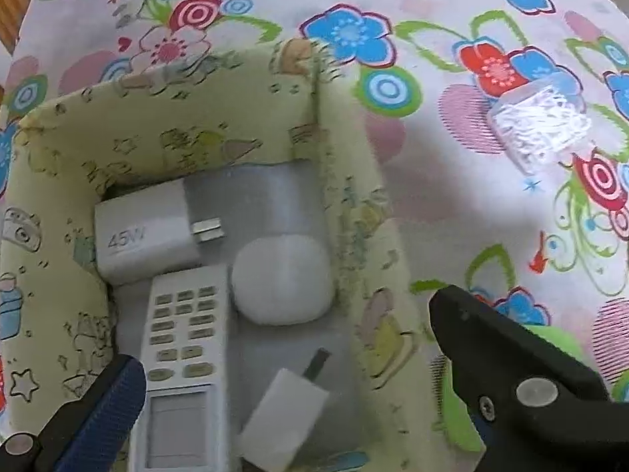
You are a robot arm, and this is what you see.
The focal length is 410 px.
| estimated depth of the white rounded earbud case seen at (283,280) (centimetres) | 21 |
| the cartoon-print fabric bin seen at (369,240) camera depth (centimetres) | 15 |
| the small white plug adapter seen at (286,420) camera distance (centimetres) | 17 |
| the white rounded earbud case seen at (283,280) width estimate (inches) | 2 |
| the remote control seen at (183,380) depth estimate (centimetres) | 17 |
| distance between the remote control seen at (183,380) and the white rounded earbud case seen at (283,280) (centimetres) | 7 |
